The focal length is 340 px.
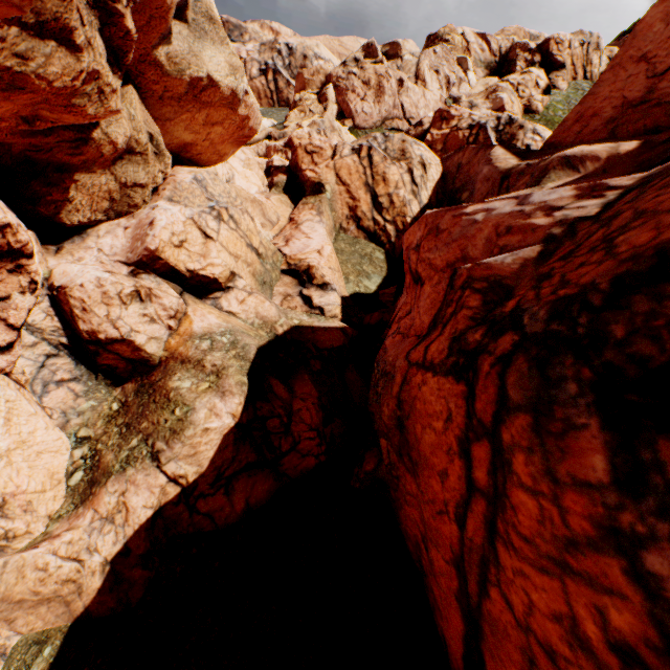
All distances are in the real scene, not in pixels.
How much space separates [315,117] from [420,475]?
37.9 meters

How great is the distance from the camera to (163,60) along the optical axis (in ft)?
41.9

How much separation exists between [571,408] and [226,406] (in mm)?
9931

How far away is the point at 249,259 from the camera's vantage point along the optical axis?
16.4 meters

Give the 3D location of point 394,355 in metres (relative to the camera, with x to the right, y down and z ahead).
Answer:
(1.83, 0.63, 10.36)

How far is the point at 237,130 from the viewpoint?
16969 millimetres

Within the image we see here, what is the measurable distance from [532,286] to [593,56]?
64.1 m

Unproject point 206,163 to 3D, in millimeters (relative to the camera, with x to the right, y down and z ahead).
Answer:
(-7070, -9436, 18469)

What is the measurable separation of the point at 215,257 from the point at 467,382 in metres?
11.6

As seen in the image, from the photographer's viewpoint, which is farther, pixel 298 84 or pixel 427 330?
pixel 298 84

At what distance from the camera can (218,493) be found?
10.8 m

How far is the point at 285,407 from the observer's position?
12.5 meters

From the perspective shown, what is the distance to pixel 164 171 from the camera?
14.6 metres

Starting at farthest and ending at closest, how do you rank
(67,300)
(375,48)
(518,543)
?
(375,48) > (67,300) > (518,543)

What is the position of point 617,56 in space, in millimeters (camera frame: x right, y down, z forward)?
(19133, -18920, 22719)

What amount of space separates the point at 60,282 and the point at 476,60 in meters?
62.4

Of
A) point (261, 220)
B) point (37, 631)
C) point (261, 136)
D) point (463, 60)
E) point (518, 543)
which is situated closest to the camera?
point (518, 543)

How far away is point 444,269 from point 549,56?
5861 cm

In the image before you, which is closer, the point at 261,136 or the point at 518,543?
the point at 518,543

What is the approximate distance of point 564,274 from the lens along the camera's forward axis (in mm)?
5520

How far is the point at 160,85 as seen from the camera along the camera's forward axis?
13.5m

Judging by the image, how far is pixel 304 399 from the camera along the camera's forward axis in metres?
12.7
